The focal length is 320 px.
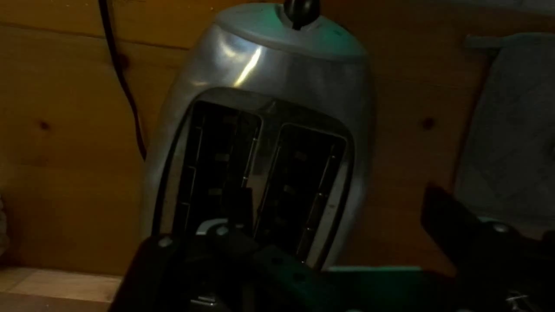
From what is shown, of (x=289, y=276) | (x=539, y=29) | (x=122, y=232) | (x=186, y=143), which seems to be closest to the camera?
(x=289, y=276)

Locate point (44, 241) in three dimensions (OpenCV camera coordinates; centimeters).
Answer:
(-30.5, 10.9, 41.4)

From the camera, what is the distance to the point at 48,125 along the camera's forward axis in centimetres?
36.1

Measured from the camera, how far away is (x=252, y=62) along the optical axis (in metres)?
0.166

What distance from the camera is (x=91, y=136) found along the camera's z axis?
0.364m

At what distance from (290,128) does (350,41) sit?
0.063 m

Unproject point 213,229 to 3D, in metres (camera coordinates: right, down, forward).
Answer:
(-0.024, 0.026, 0.115)

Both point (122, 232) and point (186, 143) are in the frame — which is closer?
point (186, 143)

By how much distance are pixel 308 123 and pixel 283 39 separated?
0.153 ft

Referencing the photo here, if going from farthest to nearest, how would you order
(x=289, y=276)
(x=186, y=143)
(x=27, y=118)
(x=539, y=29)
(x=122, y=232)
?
(x=122, y=232)
(x=27, y=118)
(x=539, y=29)
(x=186, y=143)
(x=289, y=276)

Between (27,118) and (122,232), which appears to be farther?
(122,232)

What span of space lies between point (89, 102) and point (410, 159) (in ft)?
1.202

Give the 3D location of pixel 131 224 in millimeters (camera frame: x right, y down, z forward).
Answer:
(-189, 85, 404)

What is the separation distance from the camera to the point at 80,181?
384mm

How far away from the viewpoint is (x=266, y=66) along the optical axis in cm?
16.5

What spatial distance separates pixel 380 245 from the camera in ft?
1.335

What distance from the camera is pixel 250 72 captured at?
6.52 inches

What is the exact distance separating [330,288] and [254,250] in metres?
0.029

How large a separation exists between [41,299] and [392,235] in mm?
435

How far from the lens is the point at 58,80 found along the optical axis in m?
0.343

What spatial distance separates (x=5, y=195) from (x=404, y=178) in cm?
48.6

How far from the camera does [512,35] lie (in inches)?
12.41
